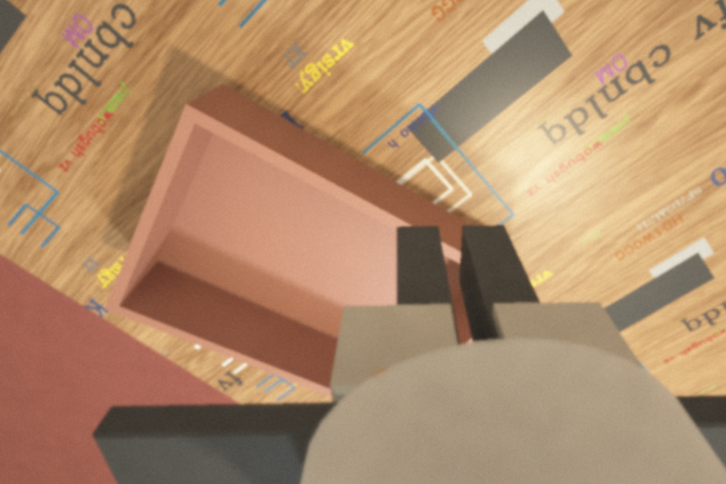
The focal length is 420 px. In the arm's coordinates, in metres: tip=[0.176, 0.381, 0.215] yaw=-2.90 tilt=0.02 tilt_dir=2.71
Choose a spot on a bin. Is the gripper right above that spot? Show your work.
Bin: at (269, 241)
Where the gripper would land: (416, 108)
Offset right in the picture ≈ -0.115 m
Offset up in the picture ≈ -0.102 m
Picture right, in the arm's axes = (cos(yaw), sin(yaw)) = (cos(-2.90), sin(-2.90)) = (-0.971, -0.239)
Picture up, in the arm's axes = (-sin(yaw), cos(yaw)) = (0.239, -0.971)
Move = offset right × picture right + offset up × picture up = -0.115 × (-0.971, -0.239) + (-0.102) × (0.239, -0.971) = (0.087, 0.127) m
New position = tip + move = (0.176, 0.381) + (0.087, 0.127) = (0.263, 0.508) m
Length of the move = √(0.087² + 0.127²) = 0.154 m
Lined up (within 0.02 m)? 0.154 ≥ 0.02, so no
